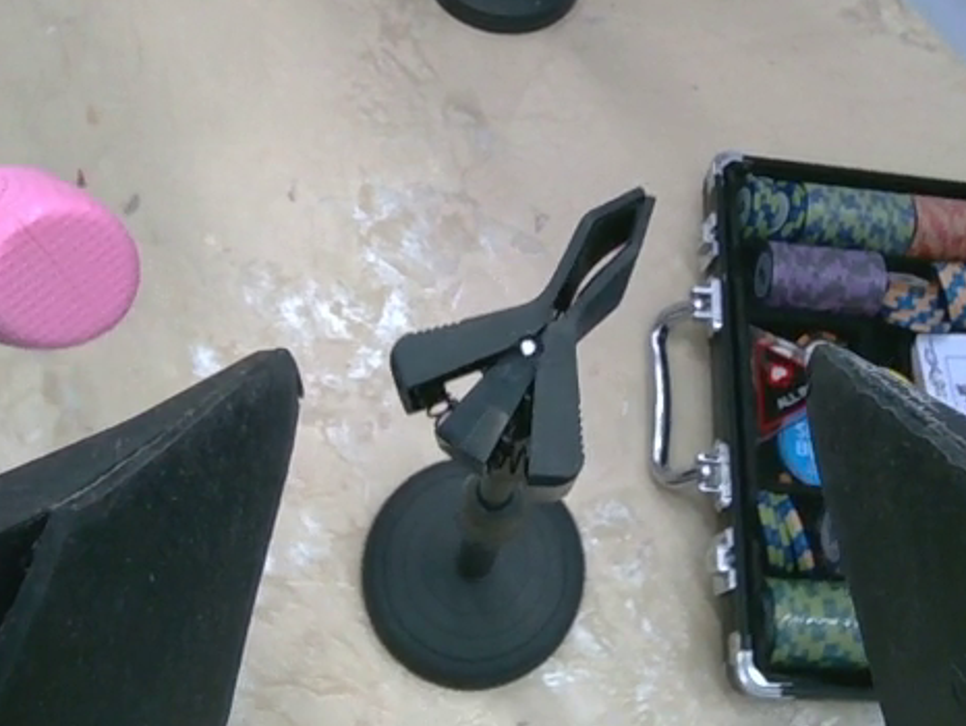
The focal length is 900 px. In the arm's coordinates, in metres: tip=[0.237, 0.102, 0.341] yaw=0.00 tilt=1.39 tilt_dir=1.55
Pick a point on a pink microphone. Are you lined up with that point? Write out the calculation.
Pink microphone: at (13, 247)
Where the gripper would land, going straight down: (469, 691)
Offset right in the image ≈ -0.116 m
Offset up in the image ≈ 0.053 m
Image right, in the arm's axes = (cos(yaw), sin(yaw)) = (cos(0.00), sin(0.00)) = (1.000, 0.000)
Image up, in the arm's axes = (-sin(yaw), cos(yaw)) = (0.000, 1.000)
Move = offset right × image right + offset up × image up = -0.116 × (1.000, 0.000) + 0.053 × (0.000, 1.000) = (-0.116, 0.053) m
Target = tip + move = (0.237, 0.102) + (-0.116, 0.053) = (0.121, 0.155) m
Distance to move = √((-0.116)² + 0.053²) = 0.128 m
Lined up (within 0.02 m)? 0.128 ≥ 0.02, so no
